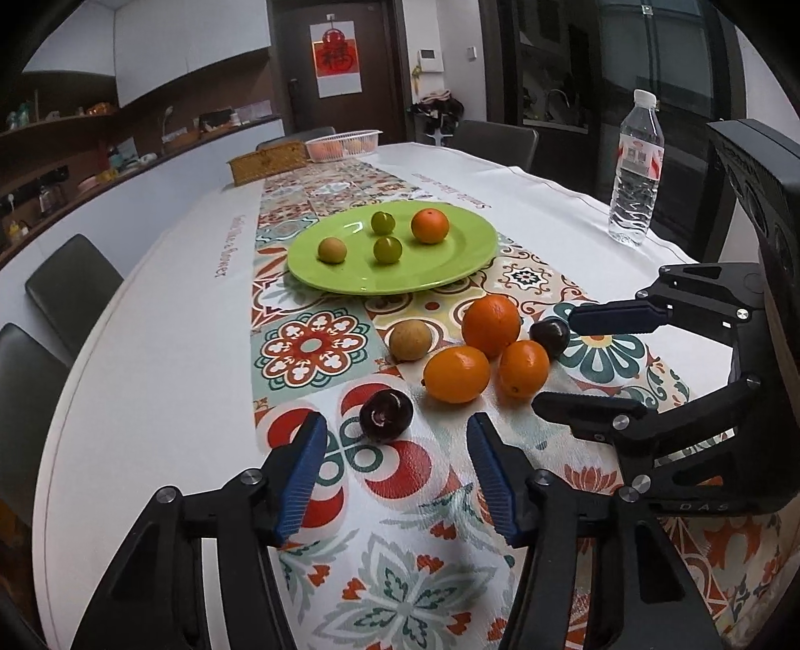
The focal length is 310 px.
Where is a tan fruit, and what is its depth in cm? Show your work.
Position in the image: (410, 340)
Opposite edges: (389, 340), (432, 340)
Apparent size = 432 - 389 = 43 px
Real size ≈ 2.7 cm
Distance from the camera = focal length × real size / apparent size = 310 × 2.7 / 43 = 19.5 cm
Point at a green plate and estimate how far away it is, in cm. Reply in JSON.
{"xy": [433, 263], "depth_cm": 28.3}
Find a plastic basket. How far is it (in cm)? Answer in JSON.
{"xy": [345, 145], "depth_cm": 82.3}
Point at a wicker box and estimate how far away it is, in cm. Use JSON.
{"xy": [268, 163], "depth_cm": 80.5}
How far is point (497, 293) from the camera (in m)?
0.250
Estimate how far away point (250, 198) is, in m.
0.625
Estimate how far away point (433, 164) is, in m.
0.667
